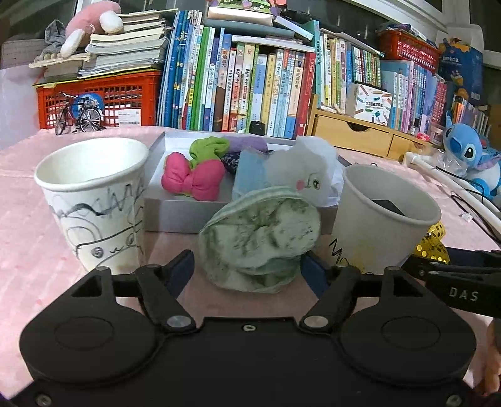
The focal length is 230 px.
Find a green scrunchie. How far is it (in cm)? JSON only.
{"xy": [208, 146], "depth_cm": 26.0}
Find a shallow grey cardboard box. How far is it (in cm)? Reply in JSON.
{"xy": [175, 213], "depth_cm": 18.8}
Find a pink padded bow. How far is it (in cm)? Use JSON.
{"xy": [192, 180], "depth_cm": 22.8}
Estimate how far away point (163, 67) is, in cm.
45.4
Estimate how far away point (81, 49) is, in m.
0.356
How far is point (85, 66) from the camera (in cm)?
38.1
